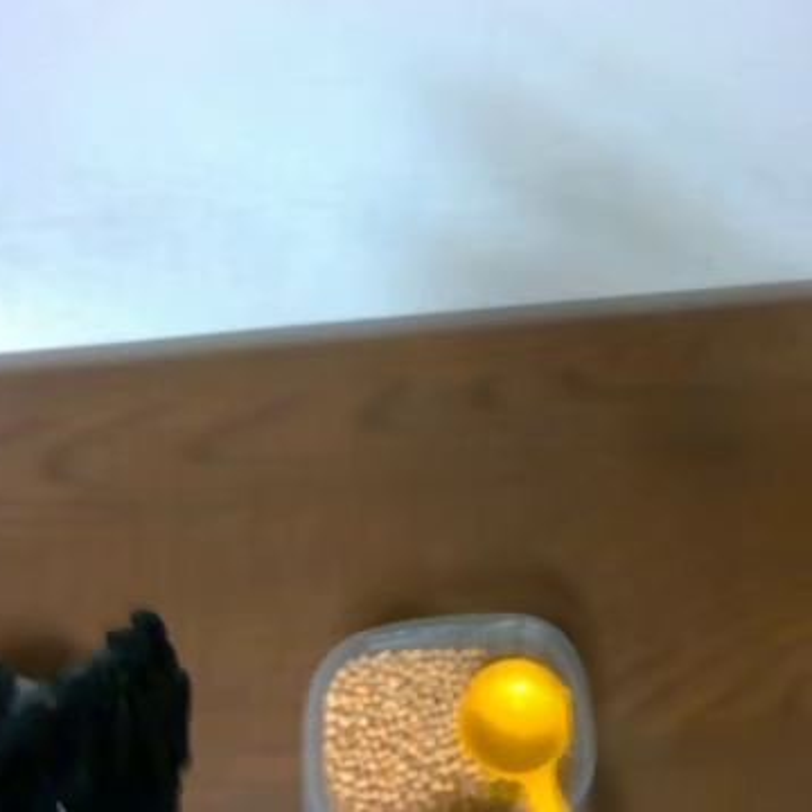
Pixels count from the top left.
* **the container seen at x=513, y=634 lateral position vs fingertips:** Left 0.5 centimetres.
* **Gripper-view vertical move to the bright yellow scoop:** Down.
* **end effector to the bright yellow scoop axial:** 25.0 centimetres.
